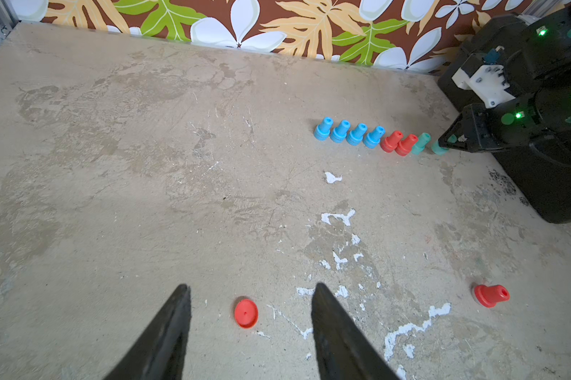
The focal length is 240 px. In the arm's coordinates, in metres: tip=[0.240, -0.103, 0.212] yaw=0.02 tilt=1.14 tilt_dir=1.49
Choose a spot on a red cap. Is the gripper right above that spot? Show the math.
Red cap: pixel (246, 309)
Spot straight below the gripper: (213, 336)
Error right in the image ≈ 0.034 m
Error up in the image ≈ 0.024 m
Image right, in the arm's axes = (cos(yaw), sin(yaw)) = (cos(0.02), sin(0.02)) = (1.000, 0.020)
Image up, in the arm's axes = (-sin(yaw), cos(yaw)) = (-0.020, 1.000)
Move = error right × image right + error up × image up = 0.034 × (1.000, 0.020) + 0.024 × (-0.020, 1.000) = (0.034, 0.025) m
Target = tip + move = (0.240, -0.103) + (0.034, 0.025) = (0.274, -0.078) m
Length of the move = √(0.034² + 0.025²) = 0.042 m
Lined up (within 0.02 m)? 0.042 ≥ 0.02, so no
